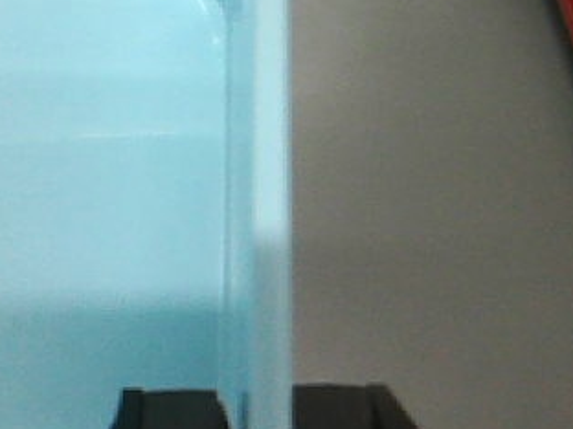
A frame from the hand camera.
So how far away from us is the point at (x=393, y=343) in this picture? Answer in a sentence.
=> From where the picture was taken, the point at (x=393, y=343) is about 56.7 inches away.
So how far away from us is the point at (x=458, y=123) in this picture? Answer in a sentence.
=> From where the picture was taken, the point at (x=458, y=123) is about 69.1 inches away.
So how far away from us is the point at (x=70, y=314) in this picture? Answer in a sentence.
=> From where the picture was taken, the point at (x=70, y=314) is about 8.2 inches away.
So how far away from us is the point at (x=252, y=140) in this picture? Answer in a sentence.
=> From where the picture was taken, the point at (x=252, y=140) is about 4.0 inches away.
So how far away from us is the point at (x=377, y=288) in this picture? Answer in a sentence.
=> From where the picture was taken, the point at (x=377, y=288) is about 59.7 inches away.
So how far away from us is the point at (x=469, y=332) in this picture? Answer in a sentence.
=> From where the picture was taken, the point at (x=469, y=332) is about 56.7 inches away.
